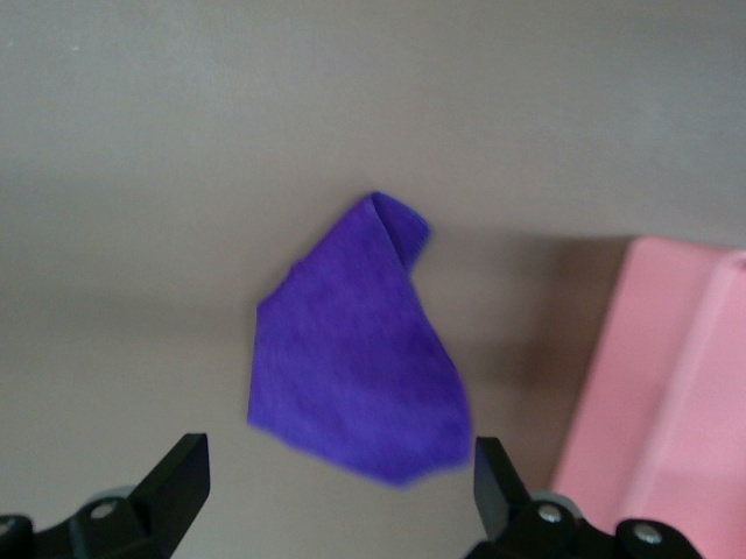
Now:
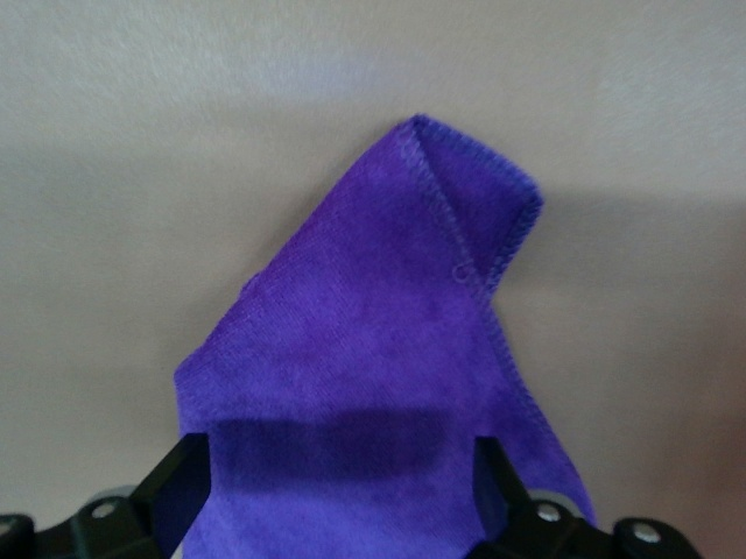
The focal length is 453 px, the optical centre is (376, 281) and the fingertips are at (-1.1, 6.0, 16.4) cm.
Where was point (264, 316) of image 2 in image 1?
[303, 278]
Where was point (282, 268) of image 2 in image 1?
[312, 257]
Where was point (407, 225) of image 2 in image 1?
[369, 241]
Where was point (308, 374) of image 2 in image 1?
[322, 307]
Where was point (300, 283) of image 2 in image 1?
[320, 264]
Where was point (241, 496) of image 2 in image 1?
[286, 368]
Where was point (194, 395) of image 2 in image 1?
[264, 317]
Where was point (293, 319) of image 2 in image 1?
[316, 281]
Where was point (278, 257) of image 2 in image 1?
[310, 253]
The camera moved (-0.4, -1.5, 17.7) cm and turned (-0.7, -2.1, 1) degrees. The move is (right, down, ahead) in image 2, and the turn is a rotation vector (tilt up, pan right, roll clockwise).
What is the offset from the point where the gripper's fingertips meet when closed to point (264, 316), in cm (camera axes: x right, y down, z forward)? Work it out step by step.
Same point in image 1: (303, 278)
Lens distortion: small
Corrected for the turn = (303, 278) rotated by (0.7, 2.1, -1) degrees = (320, 274)
Parallax in x = 320 - 264 = 56 px
Pixels from centre = 320 - 376 = -56 px
Depth = (focal length * move right - pixels from centre * move ahead) / parallax = (453 * (-0.4) - (-56) * 17.7) / 56 = (-181.2 - (-991.2)) / 56 = 810 / 56 = 14.5 cm
Right of the camera = (x - centre x) * depth / focal length = (264 - 376) * 14.5 / 453 = -3.6 cm
Down from the camera = (y - centre y) * depth / focal length = (316 - 281) * 14.5 / 453 = 1.1 cm
From the fingertips = (right, down, depth) - fingertips = (-3.6, 1.1, 14.5) - (-1.1, 6.0, 16.4) = (-2.5, -4.9, -1.9) cm
Between the fingers? no
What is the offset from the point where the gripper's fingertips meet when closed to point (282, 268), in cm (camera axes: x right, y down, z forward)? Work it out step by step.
Same point in image 1: (312, 257)
Lens distortion: small
Corrected for the turn = (312, 257) rotated by (0.7, 2.1, -1) degrees = (328, 253)
Parallax in x = 328 - 282 = 46 px
Pixels from centre = 328 - 376 = -48 px
Depth = (focal length * move right - pixels from centre * move ahead) / parallax = (453 * (-0.4) - (-48) * 17.7) / 46 = (-181.2 - (-849.6)) / 46 = 668.4 / 46 = 14.5 cm
Right of the camera = (x - centre x) * depth / focal length = (282 - 376) * 14.5 / 453 = -3.0 cm
Down from the camera = (y - centre y) * depth / focal length = (268 - 281) * 14.5 / 453 = -0.4 cm
From the fingertips = (right, down, depth) - fingertips = (-3.0, -0.4, 14.5) - (-1.1, 6.0, 16.4) = (-1.9, -6.4, -1.9) cm
Between the fingers? no
